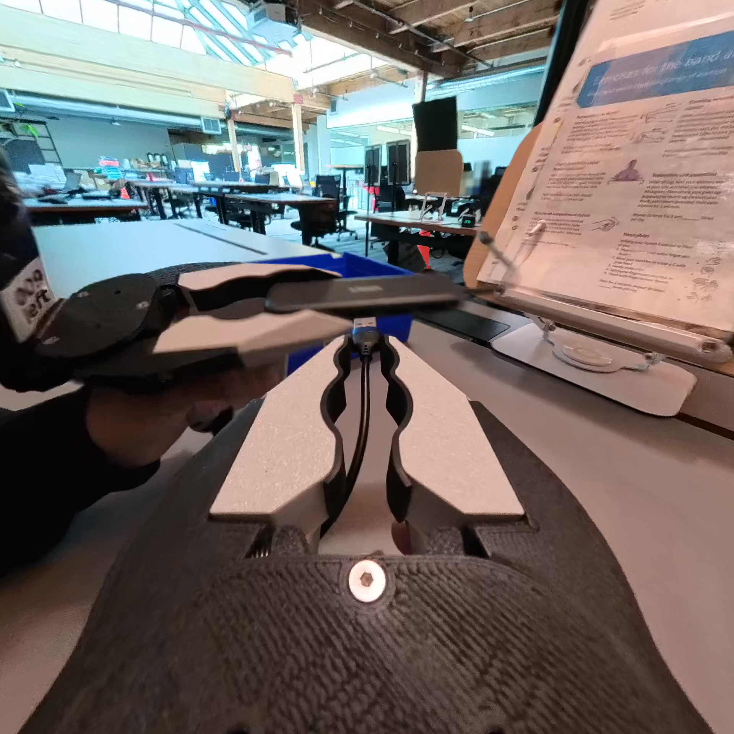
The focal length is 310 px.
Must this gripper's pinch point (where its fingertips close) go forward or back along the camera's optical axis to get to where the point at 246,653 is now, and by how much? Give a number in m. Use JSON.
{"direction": "back", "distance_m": 0.110}

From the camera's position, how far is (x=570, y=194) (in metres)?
0.358

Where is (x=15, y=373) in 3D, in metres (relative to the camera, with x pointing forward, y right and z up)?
(0.155, -0.177, -0.003)

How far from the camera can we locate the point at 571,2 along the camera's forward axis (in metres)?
0.567

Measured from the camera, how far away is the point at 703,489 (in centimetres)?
26.2

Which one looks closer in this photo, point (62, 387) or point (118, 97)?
point (62, 387)

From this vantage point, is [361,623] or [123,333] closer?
[361,623]

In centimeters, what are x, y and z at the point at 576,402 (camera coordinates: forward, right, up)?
(36.5, 24.8, -4.2)

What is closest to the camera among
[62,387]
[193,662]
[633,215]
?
[193,662]

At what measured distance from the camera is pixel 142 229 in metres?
1.286

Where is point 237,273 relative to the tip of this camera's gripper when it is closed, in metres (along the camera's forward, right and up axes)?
(0.044, -0.083, 0.045)

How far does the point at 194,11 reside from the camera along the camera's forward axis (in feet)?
15.047

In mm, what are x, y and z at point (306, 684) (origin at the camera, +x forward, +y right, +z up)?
(40, -8, -41)

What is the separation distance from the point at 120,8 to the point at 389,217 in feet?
18.667

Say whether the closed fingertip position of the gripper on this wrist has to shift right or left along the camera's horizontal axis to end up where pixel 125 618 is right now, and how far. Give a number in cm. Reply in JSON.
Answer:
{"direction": "left", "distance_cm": 3.8}

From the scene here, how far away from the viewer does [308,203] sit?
3113mm

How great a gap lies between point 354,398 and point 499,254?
26.2 cm

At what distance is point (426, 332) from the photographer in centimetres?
52.4

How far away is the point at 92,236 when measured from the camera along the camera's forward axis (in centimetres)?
109.1

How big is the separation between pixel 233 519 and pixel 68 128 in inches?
307.83

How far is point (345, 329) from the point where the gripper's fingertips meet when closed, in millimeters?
27

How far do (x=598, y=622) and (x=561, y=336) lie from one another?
0.542 meters

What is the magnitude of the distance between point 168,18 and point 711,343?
24.386 ft

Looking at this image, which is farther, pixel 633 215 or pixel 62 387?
pixel 62 387

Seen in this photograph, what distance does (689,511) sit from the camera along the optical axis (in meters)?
0.243

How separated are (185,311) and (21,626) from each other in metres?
0.196

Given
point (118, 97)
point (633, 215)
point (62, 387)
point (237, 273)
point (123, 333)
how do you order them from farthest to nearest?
point (118, 97)
point (62, 387)
point (633, 215)
point (237, 273)
point (123, 333)
